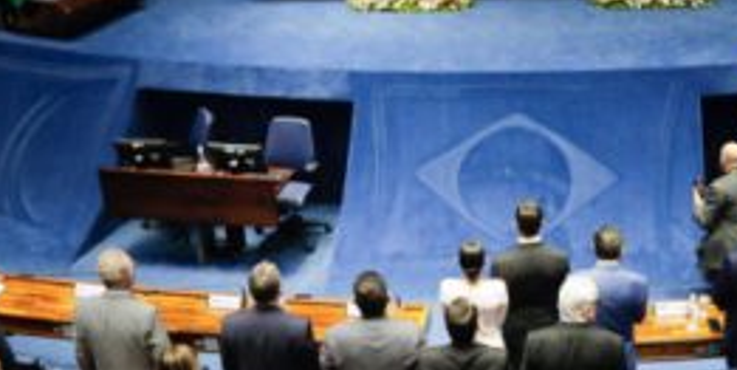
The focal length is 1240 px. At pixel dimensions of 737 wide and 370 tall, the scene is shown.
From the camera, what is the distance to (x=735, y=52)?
37.7ft

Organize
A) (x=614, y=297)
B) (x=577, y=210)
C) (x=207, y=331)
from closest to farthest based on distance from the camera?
1. (x=614, y=297)
2. (x=207, y=331)
3. (x=577, y=210)

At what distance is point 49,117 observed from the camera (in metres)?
11.2

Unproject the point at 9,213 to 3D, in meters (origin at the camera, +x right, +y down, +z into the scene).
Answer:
(-2.95, 0.24, 10.83)

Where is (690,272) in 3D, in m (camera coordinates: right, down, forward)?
(2.44, 0.66, 9.19)

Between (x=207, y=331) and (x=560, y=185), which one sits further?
(x=560, y=185)

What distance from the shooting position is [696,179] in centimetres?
954

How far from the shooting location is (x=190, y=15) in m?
13.9

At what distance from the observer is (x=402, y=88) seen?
33.7 ft

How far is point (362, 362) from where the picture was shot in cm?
603

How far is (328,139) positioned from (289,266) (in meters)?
1.49

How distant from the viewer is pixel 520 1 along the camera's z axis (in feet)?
43.9

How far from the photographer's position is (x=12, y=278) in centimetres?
877

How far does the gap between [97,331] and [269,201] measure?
3327 mm

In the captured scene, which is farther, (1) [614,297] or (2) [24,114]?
(2) [24,114]

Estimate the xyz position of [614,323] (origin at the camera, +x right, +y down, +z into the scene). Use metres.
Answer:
(1.31, 0.74, 6.51)

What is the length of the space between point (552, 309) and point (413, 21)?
6.74 m

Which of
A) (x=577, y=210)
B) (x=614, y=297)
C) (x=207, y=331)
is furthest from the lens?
(x=577, y=210)

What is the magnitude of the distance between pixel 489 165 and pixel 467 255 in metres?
3.82

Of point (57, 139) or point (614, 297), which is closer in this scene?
point (614, 297)

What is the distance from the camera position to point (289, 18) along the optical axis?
43.8 feet

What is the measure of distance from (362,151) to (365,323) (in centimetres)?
427

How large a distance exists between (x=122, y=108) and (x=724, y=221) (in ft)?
18.2
